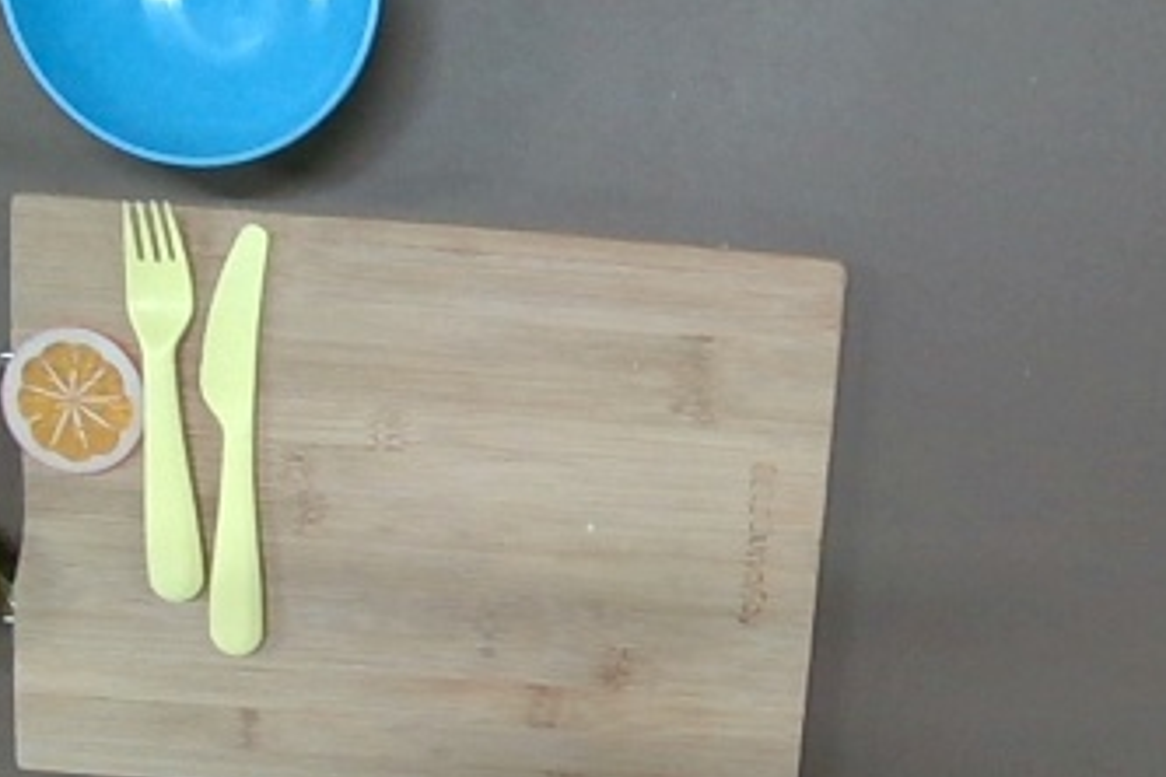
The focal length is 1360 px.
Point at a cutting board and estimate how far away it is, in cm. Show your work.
Pixel: (547, 446)
Edge pixels: (27, 481), (820, 542)
Apparent size = √((820 − 27)² + (542 − 481)²) = 795 px
Actual size ≈ 32.2 cm
Distance from the camera = focal length × actual size / apparent size = 1360 × 32.2 / 795 = 55.1 cm
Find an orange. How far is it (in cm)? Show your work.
Pixel: (75, 383)
Edge pixels: (70, 327), (70, 470)
Apparent size = 470 − 327 = 143 px
Actual size ≈ 5.7 cm
Distance from the camera = focal length × actual size / apparent size = 1360 × 5.7 / 143 = 54.2 cm
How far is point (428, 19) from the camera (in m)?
0.532
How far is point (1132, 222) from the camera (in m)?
0.555
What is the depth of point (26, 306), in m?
0.534
